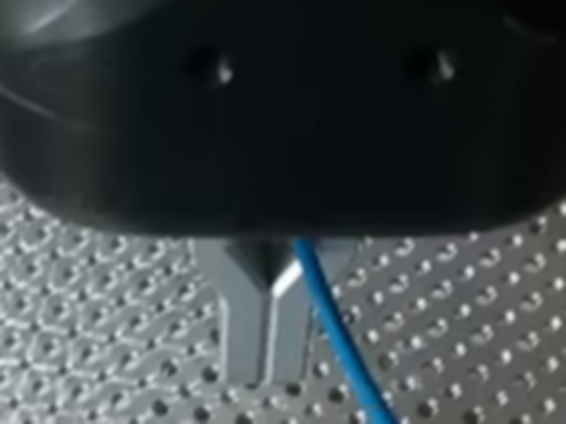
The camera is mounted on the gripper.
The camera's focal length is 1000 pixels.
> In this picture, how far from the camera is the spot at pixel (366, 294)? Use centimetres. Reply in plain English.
47.6 centimetres.
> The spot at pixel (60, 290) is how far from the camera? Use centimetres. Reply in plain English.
Looks like 48.3 centimetres.
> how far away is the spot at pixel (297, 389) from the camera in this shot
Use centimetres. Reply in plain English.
46.0 centimetres from the camera.
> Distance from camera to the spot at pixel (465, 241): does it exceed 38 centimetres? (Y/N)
Y
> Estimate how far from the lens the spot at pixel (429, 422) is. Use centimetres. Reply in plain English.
Looks like 44.8 centimetres.
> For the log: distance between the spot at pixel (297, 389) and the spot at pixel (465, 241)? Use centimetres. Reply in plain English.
Just about 10.9 centimetres.
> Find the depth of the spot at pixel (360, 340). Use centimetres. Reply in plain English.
It's roughly 46.6 centimetres from the lens.
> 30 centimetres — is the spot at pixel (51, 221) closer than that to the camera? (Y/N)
N
